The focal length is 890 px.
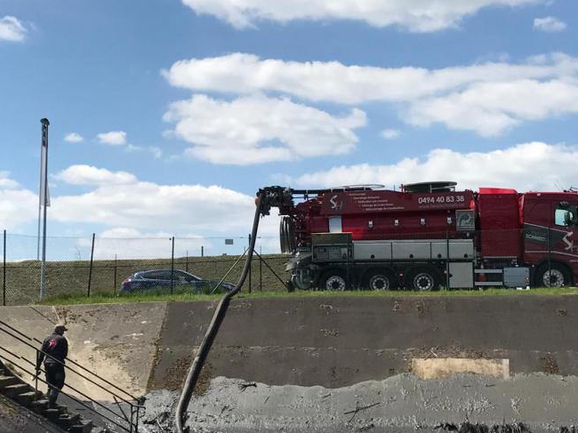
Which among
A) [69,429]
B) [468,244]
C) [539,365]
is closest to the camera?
[69,429]

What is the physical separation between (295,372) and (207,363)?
7.46ft

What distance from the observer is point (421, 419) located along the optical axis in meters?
19.5

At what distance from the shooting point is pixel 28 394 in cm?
1775

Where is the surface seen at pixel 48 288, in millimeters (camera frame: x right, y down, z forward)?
(-11833, 3548, 43140)

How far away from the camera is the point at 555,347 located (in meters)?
20.8

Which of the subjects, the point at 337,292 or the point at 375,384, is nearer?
the point at 375,384

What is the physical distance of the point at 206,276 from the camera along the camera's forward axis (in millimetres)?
44309

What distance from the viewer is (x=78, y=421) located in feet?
57.3

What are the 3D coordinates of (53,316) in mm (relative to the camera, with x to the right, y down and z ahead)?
(-6611, 2827, 24666)

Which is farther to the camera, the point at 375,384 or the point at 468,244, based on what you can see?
the point at 468,244

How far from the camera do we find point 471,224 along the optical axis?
3112cm

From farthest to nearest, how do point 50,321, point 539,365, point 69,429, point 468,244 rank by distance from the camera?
point 468,244
point 50,321
point 539,365
point 69,429

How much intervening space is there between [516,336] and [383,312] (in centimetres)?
330

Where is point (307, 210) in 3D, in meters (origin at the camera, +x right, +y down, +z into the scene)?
(0.65, -0.23, 32.11)

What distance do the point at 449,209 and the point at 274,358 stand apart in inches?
468

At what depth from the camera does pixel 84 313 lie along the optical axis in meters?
24.8

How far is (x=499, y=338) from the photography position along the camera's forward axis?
21.3 meters

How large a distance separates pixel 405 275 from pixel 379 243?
141 cm

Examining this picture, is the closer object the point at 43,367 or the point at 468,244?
the point at 43,367

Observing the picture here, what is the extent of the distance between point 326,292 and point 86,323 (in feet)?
22.1

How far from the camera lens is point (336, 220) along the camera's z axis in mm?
31807

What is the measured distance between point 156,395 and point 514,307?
899 cm
